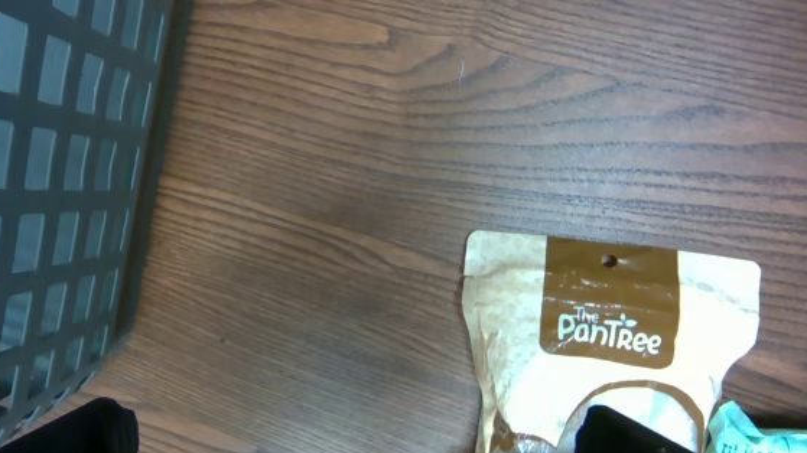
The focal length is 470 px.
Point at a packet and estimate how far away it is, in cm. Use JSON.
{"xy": [614, 325], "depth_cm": 24.6}
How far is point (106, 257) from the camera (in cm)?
26.0
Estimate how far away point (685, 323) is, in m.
0.245
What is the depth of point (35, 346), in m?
0.221
